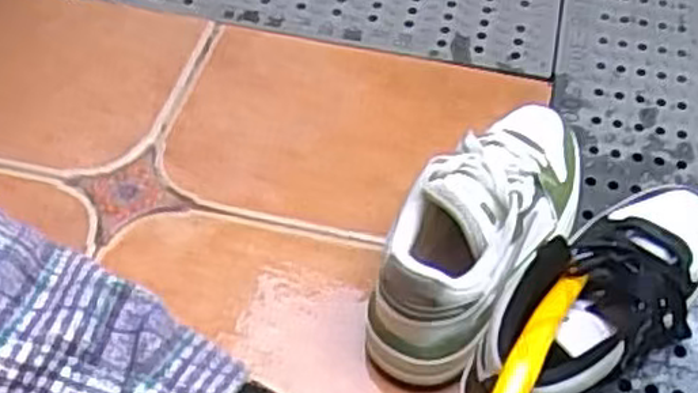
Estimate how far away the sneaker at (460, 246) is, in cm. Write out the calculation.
Edges: (561, 116), (372, 363)
True span across the line of sight ≈ 23.6 cm
Span in the image = √((561 - 372)² + (363 - 116)²) = 311 px
Focal length ≈ 910 px
Distance = focal length · true span / span in the image = 910 · 23.6 / 311 = 69.1 cm
